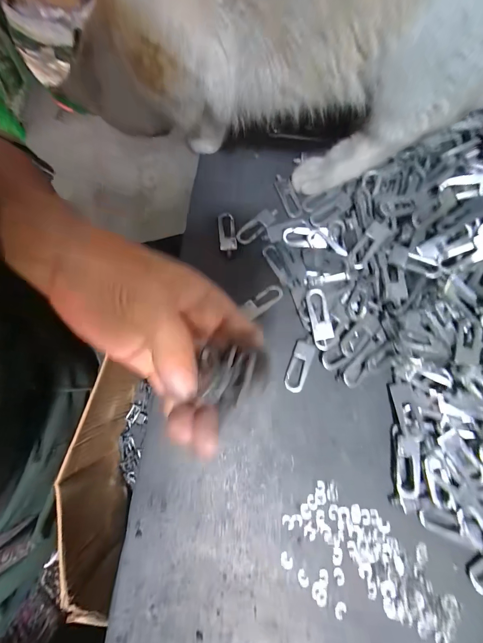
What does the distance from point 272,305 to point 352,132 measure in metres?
0.154

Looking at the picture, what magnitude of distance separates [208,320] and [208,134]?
17.6 centimetres

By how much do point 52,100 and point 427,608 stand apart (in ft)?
5.669

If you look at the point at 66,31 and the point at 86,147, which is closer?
the point at 66,31

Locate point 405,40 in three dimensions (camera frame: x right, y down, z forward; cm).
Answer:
(7.9, -13.5, 13.2)

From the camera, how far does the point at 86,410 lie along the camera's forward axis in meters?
0.293

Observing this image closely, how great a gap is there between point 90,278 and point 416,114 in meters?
0.226

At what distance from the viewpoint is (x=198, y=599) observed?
18.3 cm

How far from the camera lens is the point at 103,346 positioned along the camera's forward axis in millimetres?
166

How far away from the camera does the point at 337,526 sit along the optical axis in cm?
19.1

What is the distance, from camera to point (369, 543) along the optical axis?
7.40 inches

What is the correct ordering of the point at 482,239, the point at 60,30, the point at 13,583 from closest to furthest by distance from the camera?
the point at 482,239
the point at 13,583
the point at 60,30

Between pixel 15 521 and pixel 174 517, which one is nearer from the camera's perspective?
pixel 174 517

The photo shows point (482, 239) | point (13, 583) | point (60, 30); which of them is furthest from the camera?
point (60, 30)

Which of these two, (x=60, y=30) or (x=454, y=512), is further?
(x=60, y=30)

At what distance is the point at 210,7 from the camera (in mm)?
130

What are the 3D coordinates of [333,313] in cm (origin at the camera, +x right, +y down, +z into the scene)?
(7.2, -0.7, 21.4)

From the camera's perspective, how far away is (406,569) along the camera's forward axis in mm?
183

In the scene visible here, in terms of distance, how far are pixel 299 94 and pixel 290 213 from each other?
0.283ft

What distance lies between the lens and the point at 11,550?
262 mm

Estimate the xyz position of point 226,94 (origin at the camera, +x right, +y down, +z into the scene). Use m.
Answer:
(-0.010, -0.143, 0.173)

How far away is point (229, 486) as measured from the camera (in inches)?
7.82

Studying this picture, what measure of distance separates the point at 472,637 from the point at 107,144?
5.539 ft
